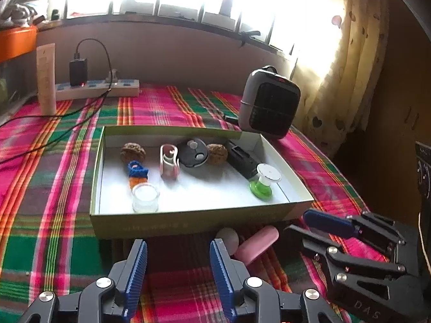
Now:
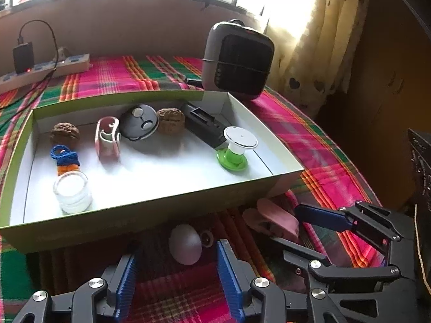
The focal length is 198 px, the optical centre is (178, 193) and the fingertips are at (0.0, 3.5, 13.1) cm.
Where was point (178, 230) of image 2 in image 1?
[222, 232]
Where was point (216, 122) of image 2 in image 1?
[250, 158]
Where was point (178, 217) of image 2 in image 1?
[220, 225]
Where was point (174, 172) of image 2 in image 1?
[218, 194]
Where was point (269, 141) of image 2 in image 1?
[289, 177]
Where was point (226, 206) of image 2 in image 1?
[254, 221]
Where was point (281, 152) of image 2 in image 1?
[298, 187]
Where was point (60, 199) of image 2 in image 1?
[136, 202]
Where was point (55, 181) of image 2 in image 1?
[133, 188]
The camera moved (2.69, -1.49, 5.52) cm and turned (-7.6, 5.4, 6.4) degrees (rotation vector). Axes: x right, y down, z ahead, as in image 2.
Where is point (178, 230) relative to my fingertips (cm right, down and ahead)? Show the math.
Same point in image 1: (222, 232)
Lens distortion: too large to triangulate
Estimated depth ~ 11.9 cm
Right of the camera = (x - centre x) * depth / focal length = (178 - 178) * 11.9 / 198 = 0.0 cm
Down from the camera = (y - centre y) * depth / focal length = (230 - 193) * 11.9 / 198 = 2.2 cm
Offset = (right, down, depth) - fingertips = (0.0, 2.2, 11.9) - (0.0, 3.5, 13.1) = (0.0, -1.3, -1.2) cm
Would the fingertips close on that exact spot? maybe
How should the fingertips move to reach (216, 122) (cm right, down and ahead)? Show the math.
Same point in image 1: (250, 158)
Lens distortion: too large to triangulate
Estimated depth ~ 20.4 cm
Right of the camera ~ 4.2 cm
Down from the camera ~ -7.8 cm
Offset = (right, down, depth) - fingertips = (4.2, -7.8, 20.4) - (0.0, 3.5, 13.1) = (4.2, -11.3, 7.3) cm
Would the fingertips close on that exact spot? no
